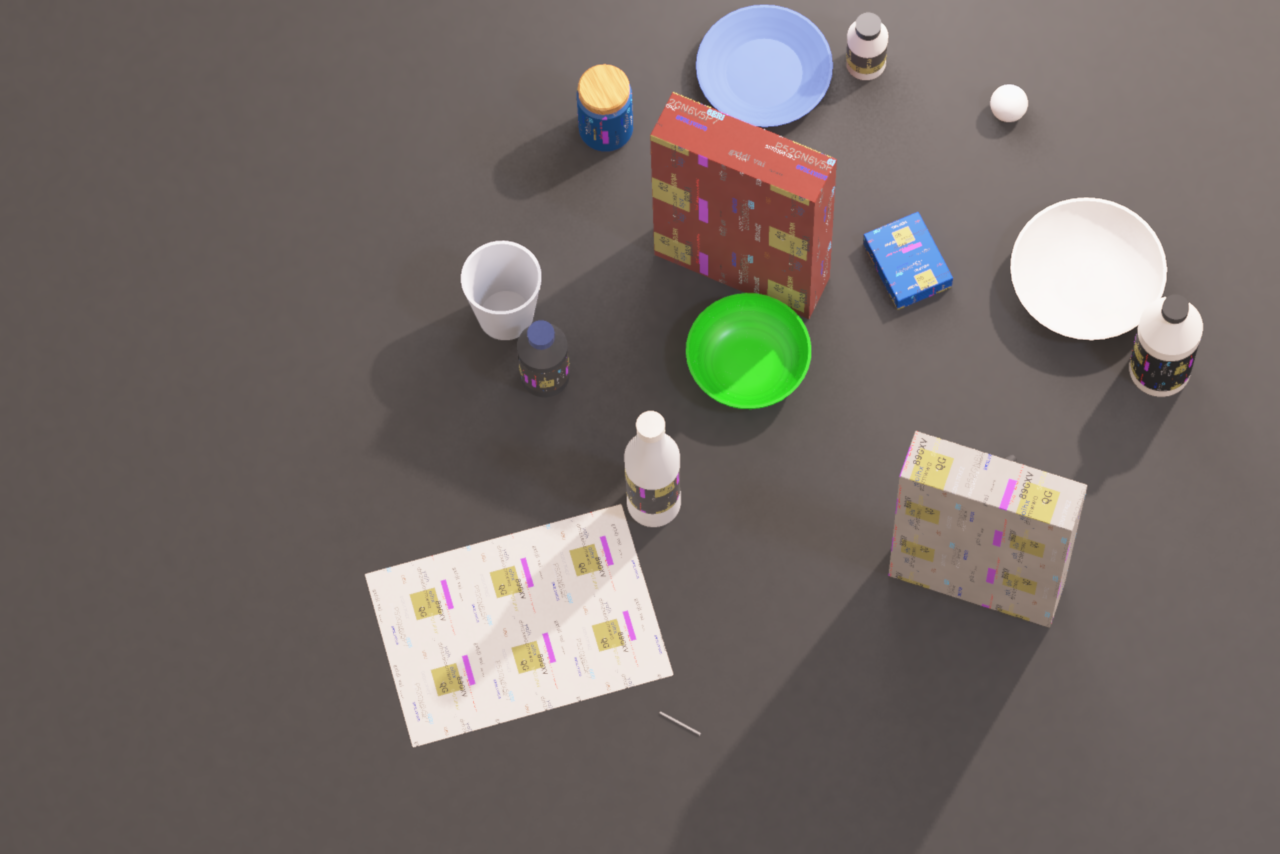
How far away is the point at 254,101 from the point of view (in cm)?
475.1

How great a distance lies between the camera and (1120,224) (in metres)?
4.646

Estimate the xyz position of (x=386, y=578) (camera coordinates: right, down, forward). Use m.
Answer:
(-0.283, 0.169, 4.523)

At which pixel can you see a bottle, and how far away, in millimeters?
[652, 473], 4403 millimeters

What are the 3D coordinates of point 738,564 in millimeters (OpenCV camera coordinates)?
(110, 153, 4522)

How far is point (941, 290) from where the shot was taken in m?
4.639

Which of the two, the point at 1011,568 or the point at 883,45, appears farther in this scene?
the point at 883,45

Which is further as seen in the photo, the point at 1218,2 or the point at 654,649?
the point at 1218,2

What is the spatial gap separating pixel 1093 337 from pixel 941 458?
0.411 metres

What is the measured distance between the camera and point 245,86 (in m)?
4.758

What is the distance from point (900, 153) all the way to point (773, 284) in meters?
0.249

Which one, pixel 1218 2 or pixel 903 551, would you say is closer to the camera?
pixel 903 551

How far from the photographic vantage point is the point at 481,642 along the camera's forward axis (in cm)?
449.3

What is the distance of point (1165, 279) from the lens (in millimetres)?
4599

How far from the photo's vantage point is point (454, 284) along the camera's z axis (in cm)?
465.8

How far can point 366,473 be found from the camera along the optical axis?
4.572 metres

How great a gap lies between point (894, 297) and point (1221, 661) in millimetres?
558

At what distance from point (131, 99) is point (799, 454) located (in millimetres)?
899
